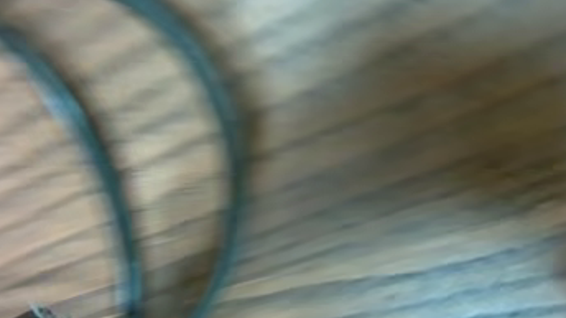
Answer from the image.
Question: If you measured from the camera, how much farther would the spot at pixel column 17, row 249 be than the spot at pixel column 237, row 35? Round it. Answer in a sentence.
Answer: Subtracting the depth of the spot at pixel column 237, row 35 from that of the spot at pixel column 17, row 249 gives 3cm.

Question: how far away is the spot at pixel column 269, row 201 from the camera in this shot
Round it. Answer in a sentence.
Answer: The spot at pixel column 269, row 201 sits 12cm from the camera.

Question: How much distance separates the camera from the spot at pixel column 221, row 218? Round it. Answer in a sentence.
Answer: Along the camera's viewing axis, the spot at pixel column 221, row 218 is 13cm out.

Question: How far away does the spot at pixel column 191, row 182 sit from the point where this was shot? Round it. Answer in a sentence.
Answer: The distance from the camera to the spot at pixel column 191, row 182 is 13cm.

